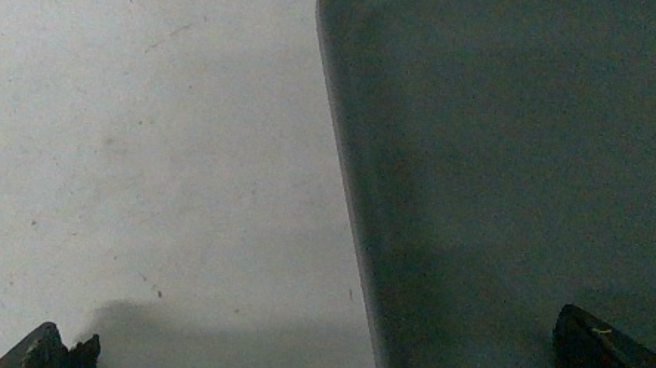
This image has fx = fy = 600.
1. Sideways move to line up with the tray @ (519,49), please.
The sideways correction needed to align the end effector with the tray @ (519,49) is 2.2 inches to the right.
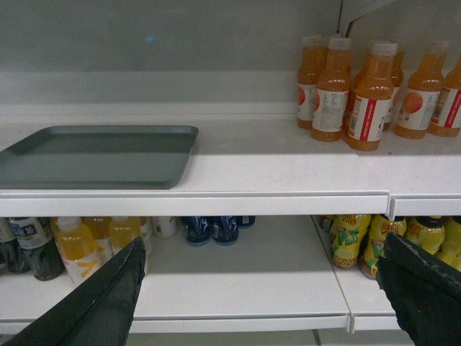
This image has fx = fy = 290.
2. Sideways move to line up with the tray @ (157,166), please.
The sideways correction needed to align the end effector with the tray @ (157,166) is 6.1 inches to the left.
